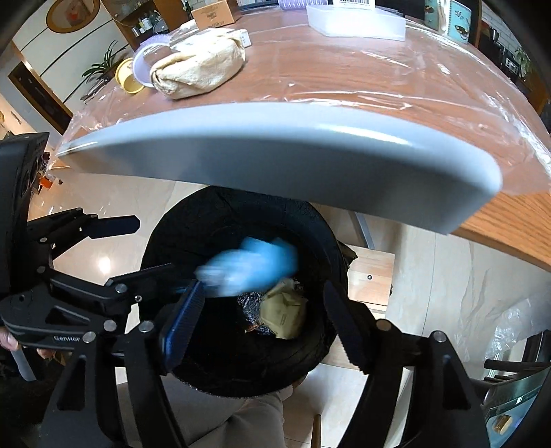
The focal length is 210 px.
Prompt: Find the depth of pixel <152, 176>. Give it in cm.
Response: 10.2

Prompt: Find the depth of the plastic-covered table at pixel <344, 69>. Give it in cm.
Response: 8.3

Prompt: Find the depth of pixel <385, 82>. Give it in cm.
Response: 7.4

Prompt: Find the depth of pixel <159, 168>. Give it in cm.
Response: 9.1

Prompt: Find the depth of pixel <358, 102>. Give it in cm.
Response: 7.2

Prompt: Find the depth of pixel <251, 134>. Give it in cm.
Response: 5.4

